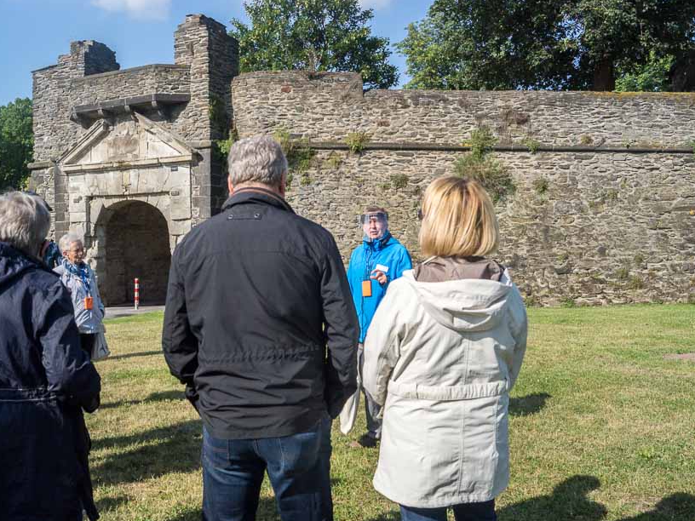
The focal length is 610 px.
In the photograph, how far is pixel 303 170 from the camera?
14.2 m

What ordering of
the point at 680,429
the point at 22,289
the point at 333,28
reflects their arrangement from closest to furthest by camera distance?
the point at 22,289 < the point at 680,429 < the point at 333,28

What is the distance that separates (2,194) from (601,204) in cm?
1422

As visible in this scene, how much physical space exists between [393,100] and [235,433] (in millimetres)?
12939

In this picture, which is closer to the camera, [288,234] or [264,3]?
[288,234]

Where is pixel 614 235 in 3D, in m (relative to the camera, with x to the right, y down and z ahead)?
(6.25, -0.59, 14.63)

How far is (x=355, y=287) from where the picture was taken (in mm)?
4832

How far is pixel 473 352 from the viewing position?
2259 millimetres

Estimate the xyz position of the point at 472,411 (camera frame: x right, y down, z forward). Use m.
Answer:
(0.45, 0.55, 2.24)

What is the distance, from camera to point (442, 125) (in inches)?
563

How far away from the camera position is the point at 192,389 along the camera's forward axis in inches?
94.9

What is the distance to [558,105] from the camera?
47.3ft

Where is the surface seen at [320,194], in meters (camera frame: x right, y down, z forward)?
(-0.62, -1.53, 14.24)

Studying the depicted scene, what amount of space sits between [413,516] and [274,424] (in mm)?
632

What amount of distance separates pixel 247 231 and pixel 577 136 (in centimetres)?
1379

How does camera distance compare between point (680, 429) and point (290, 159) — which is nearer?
point (680, 429)

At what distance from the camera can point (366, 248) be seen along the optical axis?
481 centimetres

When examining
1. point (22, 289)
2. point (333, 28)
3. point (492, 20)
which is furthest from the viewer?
point (333, 28)

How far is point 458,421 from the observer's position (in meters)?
2.22

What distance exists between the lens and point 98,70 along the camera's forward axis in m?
16.1

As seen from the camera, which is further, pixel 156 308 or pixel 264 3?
pixel 264 3

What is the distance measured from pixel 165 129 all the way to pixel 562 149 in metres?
9.26

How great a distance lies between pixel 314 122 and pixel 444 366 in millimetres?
12528
